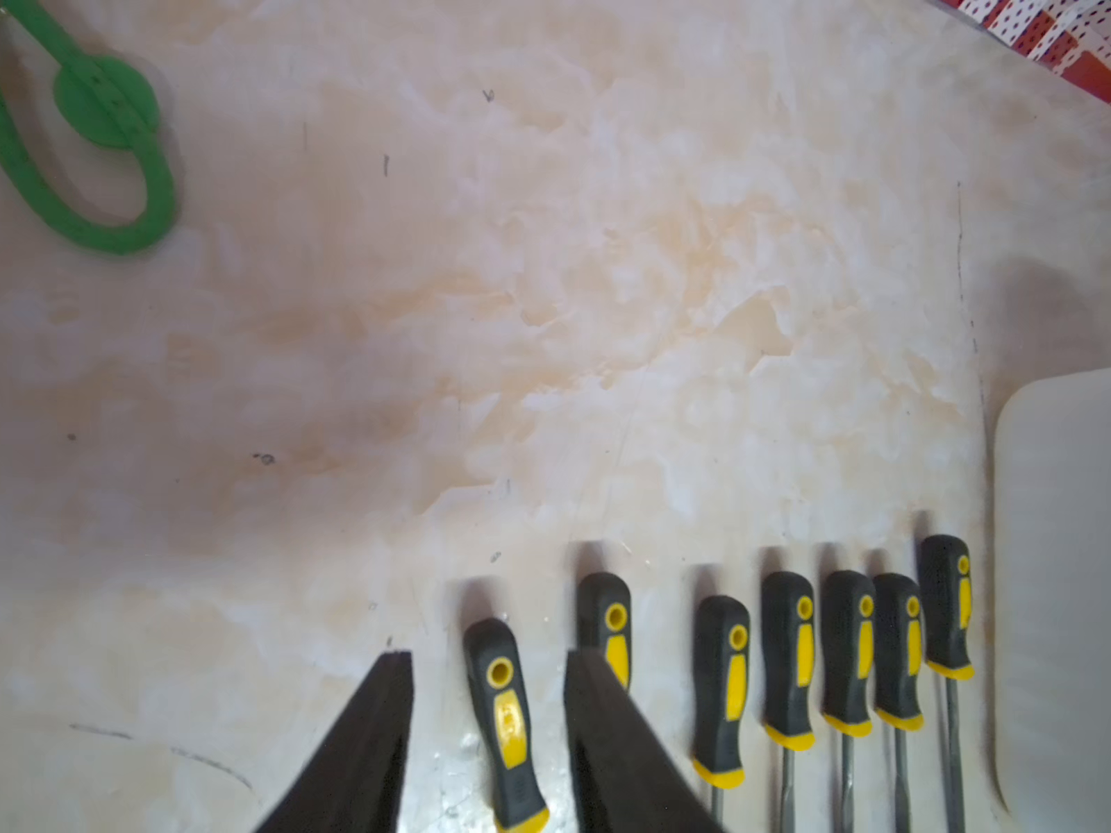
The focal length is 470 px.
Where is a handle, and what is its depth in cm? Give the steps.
Location: (490, 643)
Opposite edges: (481, 731), (530, 722)
Span in pixels = √((530 − 481)² + (731 − 722)²) = 50 px
Physical span ≈ 1.5 cm
Depth = focal length × physical span / span in pixels = 470 × 1.5 / 50 = 14.1 cm
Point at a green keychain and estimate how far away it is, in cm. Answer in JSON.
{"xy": [106, 102], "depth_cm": 12.0}
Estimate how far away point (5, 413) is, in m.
0.117
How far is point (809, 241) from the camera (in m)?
0.221
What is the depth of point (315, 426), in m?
0.141
